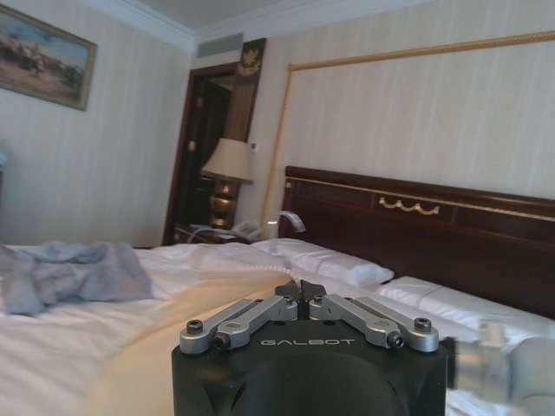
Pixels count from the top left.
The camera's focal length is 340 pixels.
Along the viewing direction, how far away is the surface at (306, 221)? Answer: 2.47 meters
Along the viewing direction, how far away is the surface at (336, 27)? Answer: 2.47 meters
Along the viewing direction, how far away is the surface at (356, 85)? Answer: 2.32 meters
